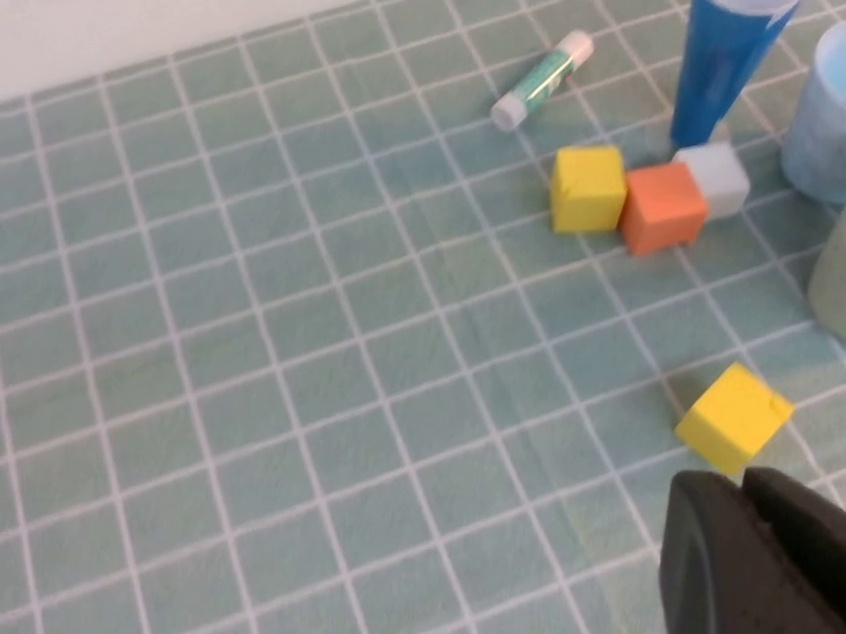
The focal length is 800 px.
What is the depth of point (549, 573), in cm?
39.7
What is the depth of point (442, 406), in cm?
44.0
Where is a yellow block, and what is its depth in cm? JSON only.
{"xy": [736, 416], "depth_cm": 39.0}
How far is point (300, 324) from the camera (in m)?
0.468
